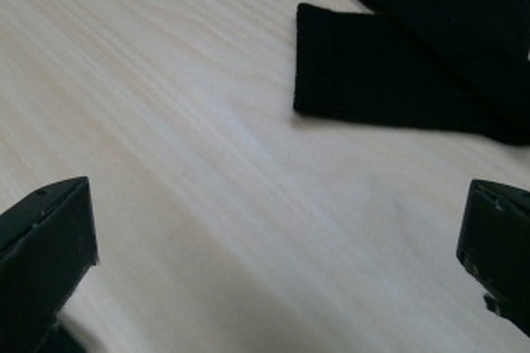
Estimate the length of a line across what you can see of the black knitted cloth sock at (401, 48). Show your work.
Actual span ≈ 12.2 cm
Opposite edges: (299, 44), (527, 54)
Span in the image = √((527 - 299)² + (54 - 44)²) = 228 px
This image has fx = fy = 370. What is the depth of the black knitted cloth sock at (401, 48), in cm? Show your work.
Depth = focal length · actual span / span in the image = 370 · 12.2 / 228 = 19.8 cm
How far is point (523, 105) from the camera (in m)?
0.180
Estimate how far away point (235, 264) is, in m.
0.153
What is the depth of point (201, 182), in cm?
17.0
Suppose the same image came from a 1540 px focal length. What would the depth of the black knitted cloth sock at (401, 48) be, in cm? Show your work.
Depth = focal length · actual span / span in the image = 1540 · 12.2 / 228 = 82.4 cm
